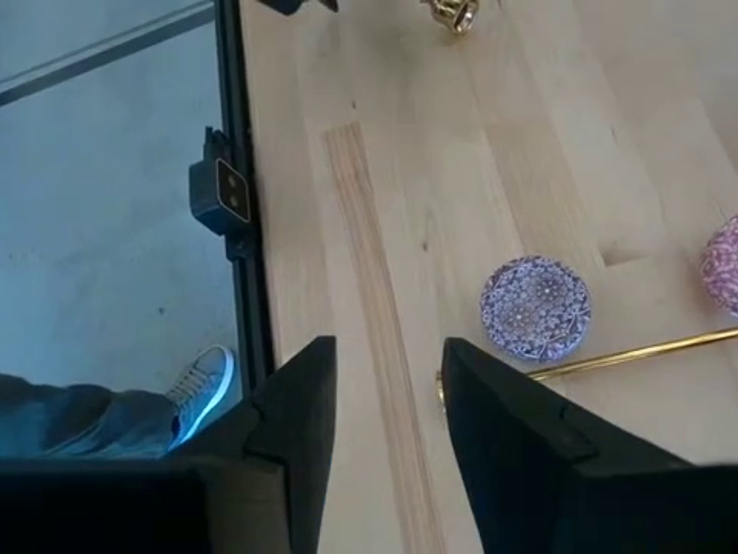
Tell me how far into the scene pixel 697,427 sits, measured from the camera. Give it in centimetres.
29 cm
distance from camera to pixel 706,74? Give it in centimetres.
36 cm
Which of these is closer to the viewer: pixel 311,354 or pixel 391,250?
pixel 311,354
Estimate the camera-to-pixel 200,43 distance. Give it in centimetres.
165 cm
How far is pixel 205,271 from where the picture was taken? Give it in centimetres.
136 cm
